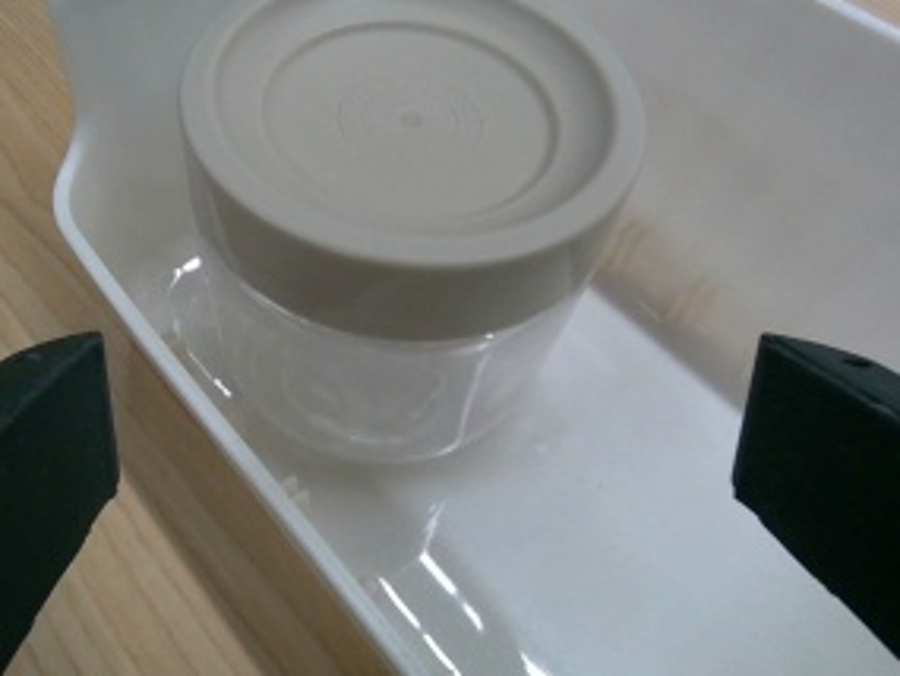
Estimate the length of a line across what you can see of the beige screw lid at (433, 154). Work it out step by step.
Physical size ≈ 7.0 cm
Opposite edges: (191, 154), (639, 154)
Size in pixels = 639 − 191 = 448 px
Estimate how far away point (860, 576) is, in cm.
7.4
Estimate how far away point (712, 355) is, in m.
0.191
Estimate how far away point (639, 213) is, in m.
0.194
